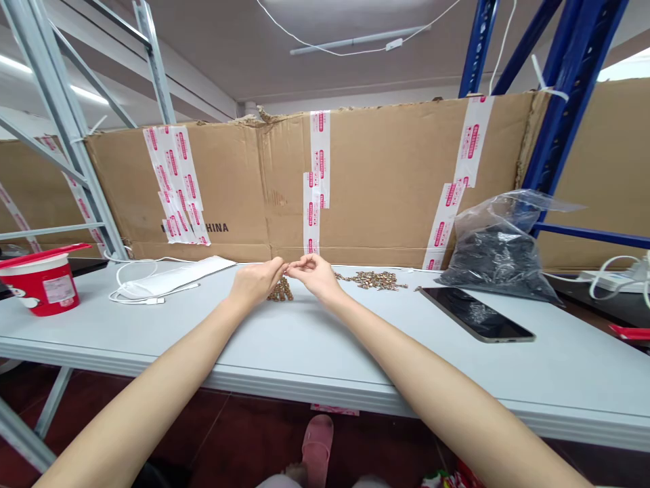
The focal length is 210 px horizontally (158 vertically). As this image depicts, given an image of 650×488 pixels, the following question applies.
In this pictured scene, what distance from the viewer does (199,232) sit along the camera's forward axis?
24.10 inches

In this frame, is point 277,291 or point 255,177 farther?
point 255,177

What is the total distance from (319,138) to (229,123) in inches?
8.84

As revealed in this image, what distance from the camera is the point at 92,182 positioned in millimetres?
544

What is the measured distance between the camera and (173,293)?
42.3 centimetres

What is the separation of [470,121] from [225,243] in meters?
0.702

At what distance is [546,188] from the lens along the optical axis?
50.2 centimetres

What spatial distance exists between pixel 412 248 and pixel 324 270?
1.135 feet

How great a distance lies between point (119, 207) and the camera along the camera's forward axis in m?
0.601

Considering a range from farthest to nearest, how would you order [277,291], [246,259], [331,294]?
1. [246,259]
2. [277,291]
3. [331,294]

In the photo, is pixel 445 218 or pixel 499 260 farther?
pixel 445 218

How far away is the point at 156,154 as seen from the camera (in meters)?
0.519

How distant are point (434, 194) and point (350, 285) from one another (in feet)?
1.134

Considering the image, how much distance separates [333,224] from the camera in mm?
570

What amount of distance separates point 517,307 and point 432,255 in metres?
0.222

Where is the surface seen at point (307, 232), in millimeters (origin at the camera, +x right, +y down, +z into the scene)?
(-49, -42, 582)

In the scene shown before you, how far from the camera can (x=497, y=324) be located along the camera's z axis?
510 mm

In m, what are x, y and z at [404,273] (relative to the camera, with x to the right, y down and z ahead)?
(0.194, 0.097, 0.551)

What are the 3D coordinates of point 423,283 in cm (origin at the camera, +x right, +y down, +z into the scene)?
(21.8, 11.6, 49.8)

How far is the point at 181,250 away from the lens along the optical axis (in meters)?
0.648

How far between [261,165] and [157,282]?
1.483ft

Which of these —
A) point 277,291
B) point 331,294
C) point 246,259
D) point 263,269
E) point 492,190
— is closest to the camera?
point 331,294
